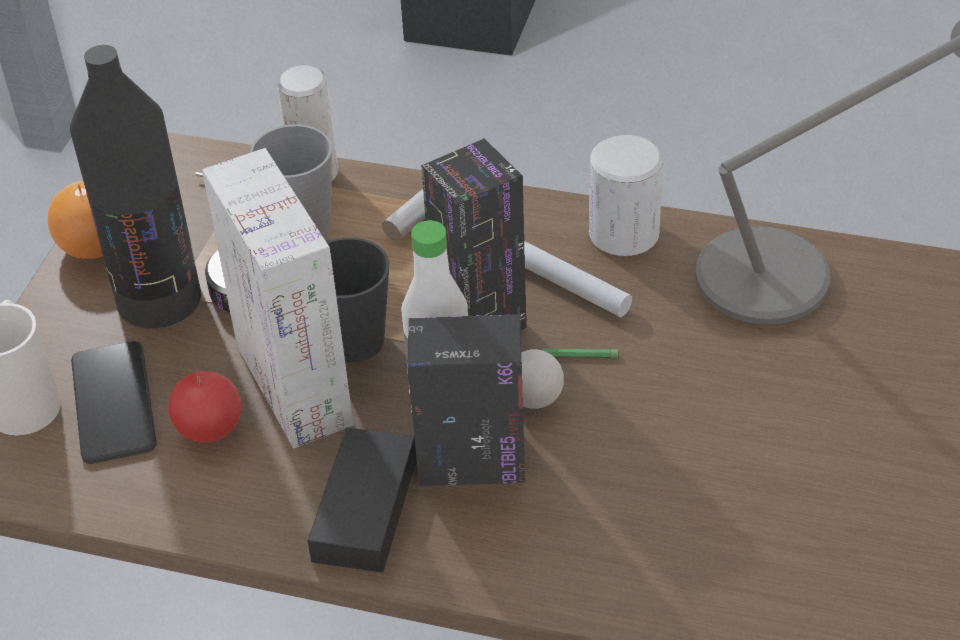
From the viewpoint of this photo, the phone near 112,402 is 1.66 metres away.
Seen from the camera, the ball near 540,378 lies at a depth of 1.61 metres.
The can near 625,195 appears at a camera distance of 1.73 metres.
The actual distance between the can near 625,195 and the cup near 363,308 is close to 0.30 metres.
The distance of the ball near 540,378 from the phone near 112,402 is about 0.42 metres.
